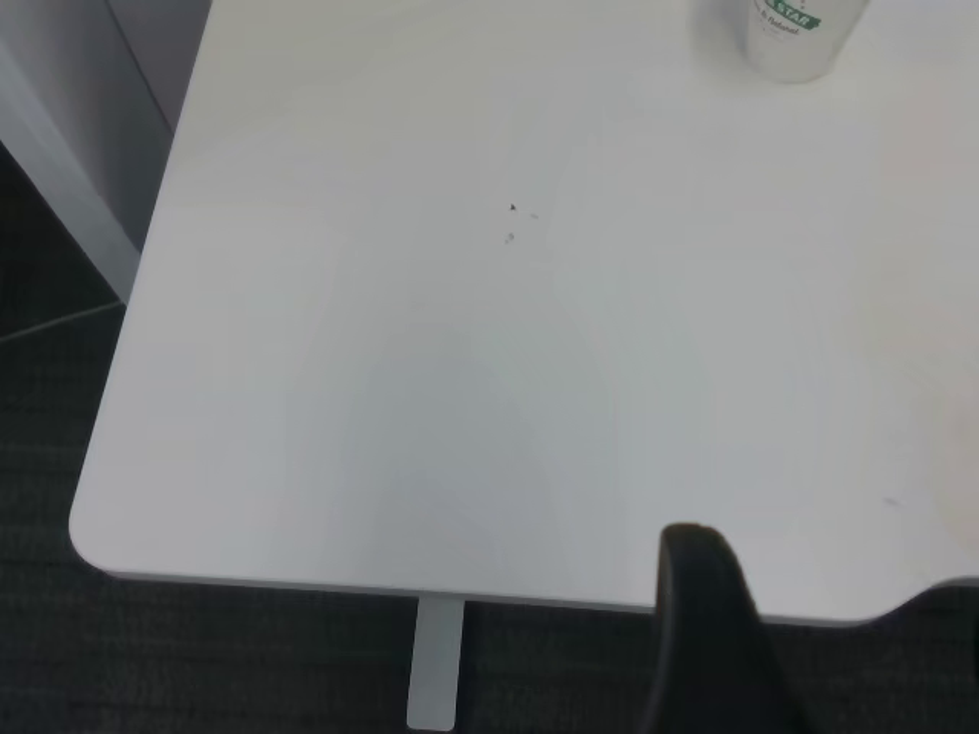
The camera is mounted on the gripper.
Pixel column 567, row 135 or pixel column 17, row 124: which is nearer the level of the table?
pixel column 567, row 135
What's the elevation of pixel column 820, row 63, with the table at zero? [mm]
19
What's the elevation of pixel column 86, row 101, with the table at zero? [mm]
17
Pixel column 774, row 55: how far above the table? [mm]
20
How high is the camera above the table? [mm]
473
